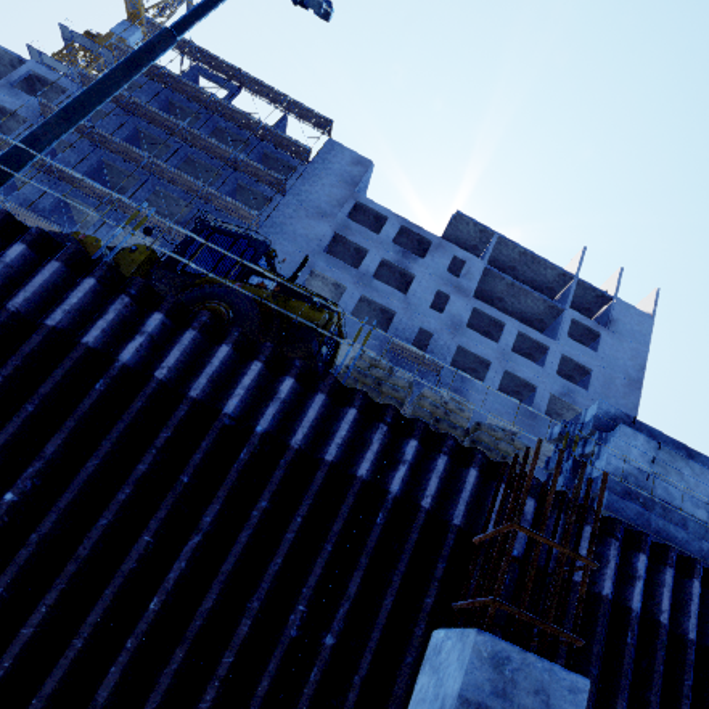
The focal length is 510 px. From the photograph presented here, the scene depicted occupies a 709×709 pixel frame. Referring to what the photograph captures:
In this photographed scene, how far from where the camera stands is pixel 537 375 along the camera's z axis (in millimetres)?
38157

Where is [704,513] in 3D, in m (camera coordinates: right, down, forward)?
(6.49, 2.93, 8.61)

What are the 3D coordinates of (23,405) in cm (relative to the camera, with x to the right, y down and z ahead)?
(-396, 67, 668)

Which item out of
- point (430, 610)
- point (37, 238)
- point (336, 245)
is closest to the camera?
point (430, 610)

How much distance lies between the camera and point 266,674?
18.6 feet

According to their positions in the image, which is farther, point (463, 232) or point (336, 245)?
point (463, 232)

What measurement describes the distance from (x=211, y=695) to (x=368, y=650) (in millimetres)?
1806

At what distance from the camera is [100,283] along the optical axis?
304 inches

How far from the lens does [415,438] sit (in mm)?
7459

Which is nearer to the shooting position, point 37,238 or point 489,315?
point 37,238

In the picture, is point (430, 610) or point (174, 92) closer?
point (430, 610)

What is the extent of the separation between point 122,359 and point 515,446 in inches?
252

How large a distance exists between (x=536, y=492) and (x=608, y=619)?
2.08m

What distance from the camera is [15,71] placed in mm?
41408

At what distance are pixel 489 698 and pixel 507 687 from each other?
10 centimetres

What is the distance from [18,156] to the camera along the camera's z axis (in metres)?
9.36

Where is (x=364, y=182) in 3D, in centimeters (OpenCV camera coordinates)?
(105, -1406, 4468)

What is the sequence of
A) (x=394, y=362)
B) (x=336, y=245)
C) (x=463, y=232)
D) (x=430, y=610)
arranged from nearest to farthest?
(x=430, y=610) < (x=394, y=362) < (x=336, y=245) < (x=463, y=232)

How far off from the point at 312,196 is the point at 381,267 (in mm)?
7440

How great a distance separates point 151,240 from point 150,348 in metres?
32.4

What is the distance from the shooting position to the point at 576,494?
2691 mm

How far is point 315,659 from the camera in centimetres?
583

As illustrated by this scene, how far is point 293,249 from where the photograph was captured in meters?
39.0
